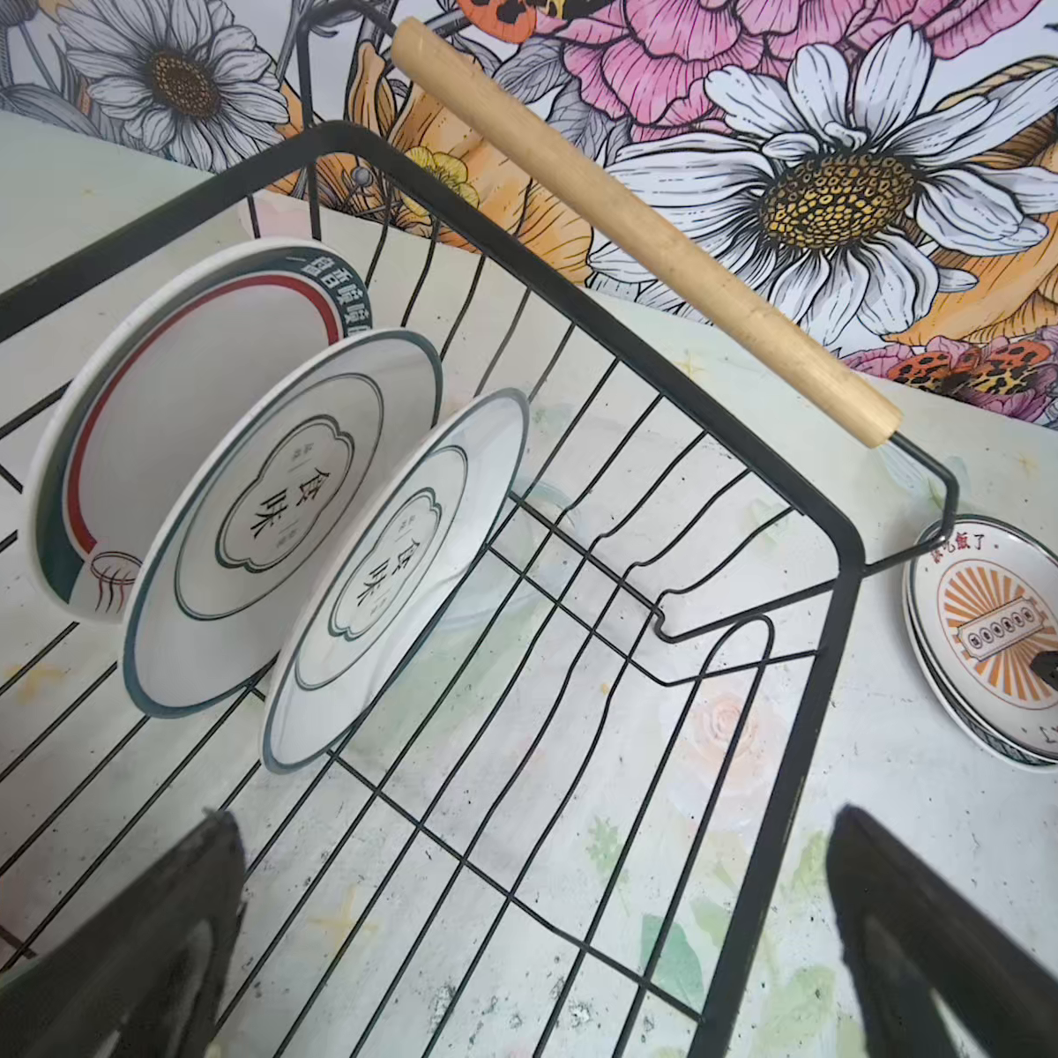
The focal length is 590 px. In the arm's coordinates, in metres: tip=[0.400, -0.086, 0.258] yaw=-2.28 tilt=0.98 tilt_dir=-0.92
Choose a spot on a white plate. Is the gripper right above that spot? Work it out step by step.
White plate: at (411, 548)
Spot straight below the gripper: (393, 847)
Error right in the image ≈ -0.012 m (measured parallel to the ground, though from here the point appears right of the landing spot)
Error up in the image ≈ 0.112 m
Image right, in the arm's axes = (cos(yaw), sin(yaw)) = (cos(-2.28), sin(-2.28)) = (-0.651, -0.759)
Image up, in the arm's axes = (-sin(yaw), cos(yaw)) = (0.759, -0.651)
Move = error right · image right + error up · image up = -0.012 · (-0.651, -0.759) + 0.112 · (0.759, -0.651) = (0.093, -0.064) m
Target = tip + move = (0.400, -0.086) + (0.093, -0.064) = (0.493, -0.150) m
Length of the move = √(0.093² + (-0.064)²) = 0.113 m
Lined up (within 0.02 m)? 0.113 ≥ 0.02, so no
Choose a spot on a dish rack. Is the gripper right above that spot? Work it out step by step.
Dish rack: at (640, 626)
Spot straight below the gripper: (393, 847)
Error right in the image ≈ 0.146 m
Error up in the image ≈ 0.119 m
Image right, in the arm's axes = (cos(yaw), sin(yaw)) = (cos(-2.28), sin(-2.28)) = (-0.651, -0.759)
Image up, in the arm's axes = (-sin(yaw), cos(yaw)) = (0.759, -0.651)
Move = error right · image right + error up · image up = 0.146 · (-0.651, -0.759) + 0.119 · (0.759, -0.651) = (-0.005, -0.188) m
Target = tip + move = (0.400, -0.086) + (-0.005, -0.188) = (0.395, -0.274) m
Length of the move = √((-0.005)² + (-0.188)²) = 0.188 m
Lined up (within 0.02 m)? 0.188 ≥ 0.02, so no
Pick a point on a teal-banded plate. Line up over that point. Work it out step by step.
Teal-banded plate: at (305, 460)
Spot straight below the gripper: (393, 847)
Error right in the image ≈ -0.061 m
Error up in the image ≈ 0.134 m
Image right, in the arm's axes = (cos(yaw), sin(yaw)) = (cos(-2.28), sin(-2.28)) = (-0.651, -0.759)
Image up, in the arm's axes = (-sin(yaw), cos(yaw)) = (0.759, -0.651)
Move = error right · image right + error up · image up = -0.061 · (-0.651, -0.759) + 0.134 · (0.759, -0.651) = (0.141, -0.041) m
Target = tip + move = (0.400, -0.086) + (0.141, -0.041) = (0.541, -0.127) m
Length of the move = √(0.141² + (-0.041)²) = 0.147 m
Lined up to begin with (within 0.02 m)? 0.147 ≥ 0.02, so no
